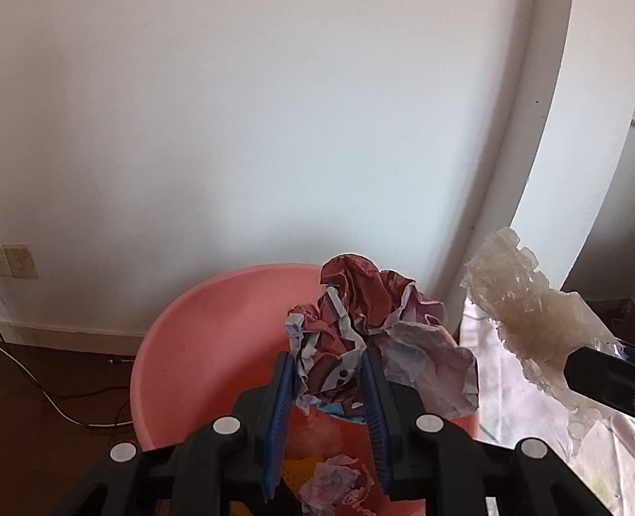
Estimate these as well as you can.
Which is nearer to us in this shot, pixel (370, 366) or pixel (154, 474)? pixel (154, 474)
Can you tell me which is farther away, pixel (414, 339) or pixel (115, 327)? pixel (115, 327)
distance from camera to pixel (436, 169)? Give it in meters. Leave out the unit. 0.624
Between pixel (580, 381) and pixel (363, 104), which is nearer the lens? pixel (580, 381)
